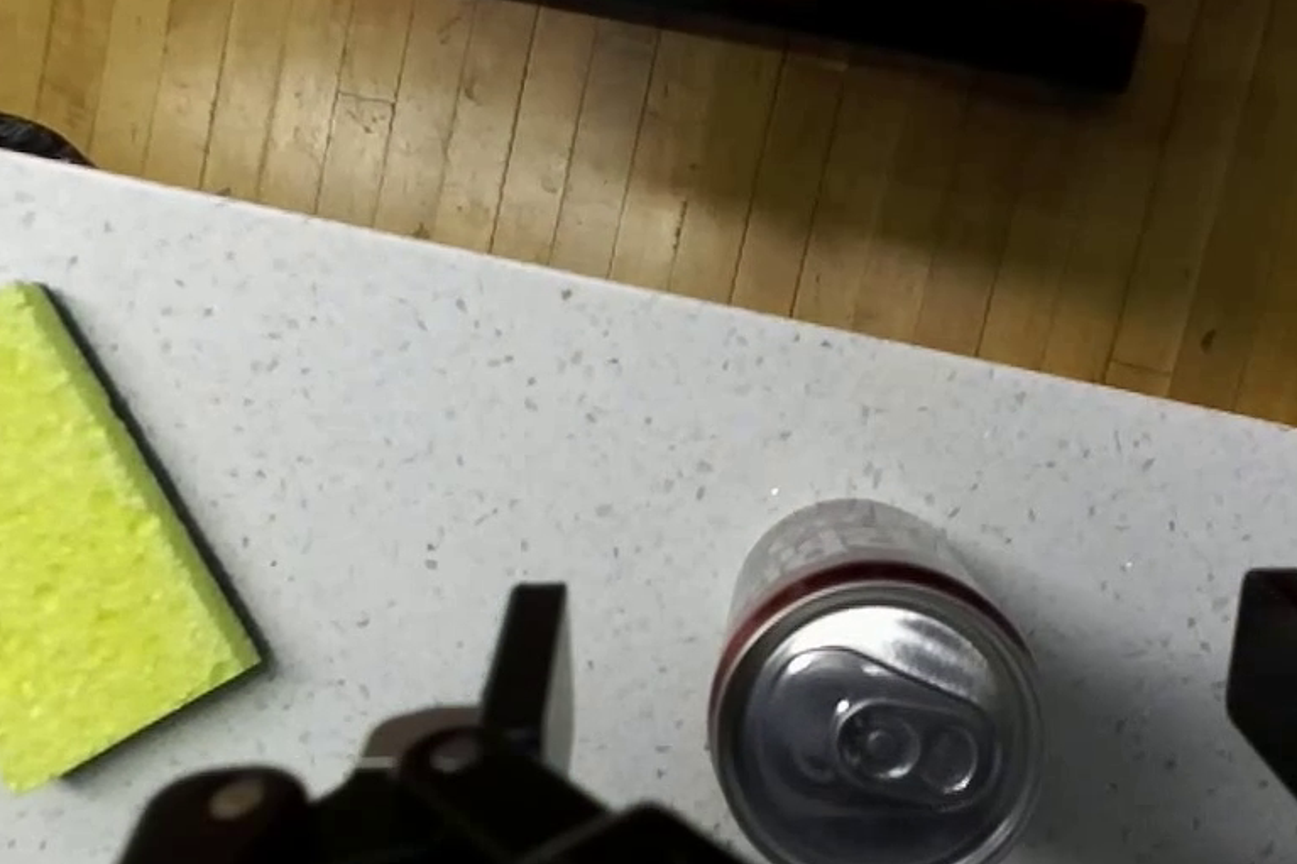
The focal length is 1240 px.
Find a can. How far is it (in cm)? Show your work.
Position in the image: (873, 729)
Edges: (710, 703), (1035, 685)
Size in the image = sqrt((1035 - 710)^2 + (703 - 685)^2) = 325 px
True size: about 5.4 cm
Depth = focal length * true size / size in the image = 1240 * 5.4 / 325 = 20.6 cm
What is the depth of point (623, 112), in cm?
113.8
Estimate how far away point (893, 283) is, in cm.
112.4
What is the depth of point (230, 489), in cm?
32.0
